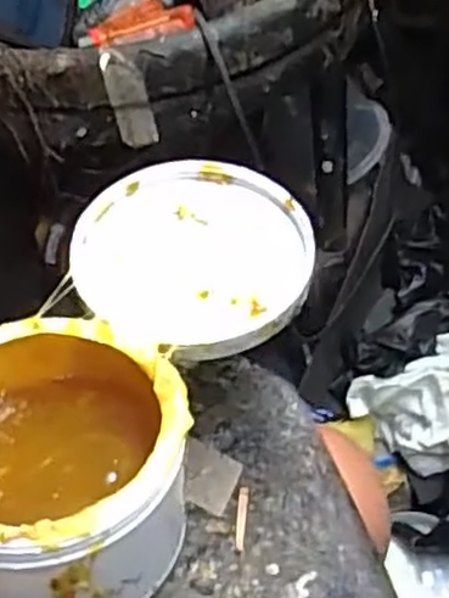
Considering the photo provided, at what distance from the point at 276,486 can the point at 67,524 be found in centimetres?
13.7

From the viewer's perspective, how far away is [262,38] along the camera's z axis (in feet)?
1.801

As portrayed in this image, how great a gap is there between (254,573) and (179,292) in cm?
12.9

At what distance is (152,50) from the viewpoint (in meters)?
0.542

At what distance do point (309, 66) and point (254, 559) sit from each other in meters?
0.369

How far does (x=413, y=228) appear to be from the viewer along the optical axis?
0.878m

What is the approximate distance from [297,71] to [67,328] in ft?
1.063

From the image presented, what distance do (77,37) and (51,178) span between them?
4.12 inches

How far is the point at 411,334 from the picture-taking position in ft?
2.648

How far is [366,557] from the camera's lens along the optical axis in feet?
1.217

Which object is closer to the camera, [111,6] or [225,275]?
[225,275]

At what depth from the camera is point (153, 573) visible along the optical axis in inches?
13.19

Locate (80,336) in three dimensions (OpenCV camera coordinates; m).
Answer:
(-0.060, 0.016, 0.350)

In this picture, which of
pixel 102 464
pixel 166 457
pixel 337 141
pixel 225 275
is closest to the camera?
pixel 166 457

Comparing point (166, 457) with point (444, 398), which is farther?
point (444, 398)

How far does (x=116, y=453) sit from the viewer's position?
34.7 cm

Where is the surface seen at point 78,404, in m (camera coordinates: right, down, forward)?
(-0.064, 0.047, 0.368)

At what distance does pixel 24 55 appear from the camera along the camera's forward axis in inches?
21.65

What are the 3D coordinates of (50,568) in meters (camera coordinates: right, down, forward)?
(-0.060, 0.093, 0.287)

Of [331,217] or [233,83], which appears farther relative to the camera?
[331,217]

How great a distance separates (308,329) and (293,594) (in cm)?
42.3

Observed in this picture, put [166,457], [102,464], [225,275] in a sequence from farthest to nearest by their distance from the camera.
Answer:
1. [225,275]
2. [102,464]
3. [166,457]

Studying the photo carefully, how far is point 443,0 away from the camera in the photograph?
0.964 meters
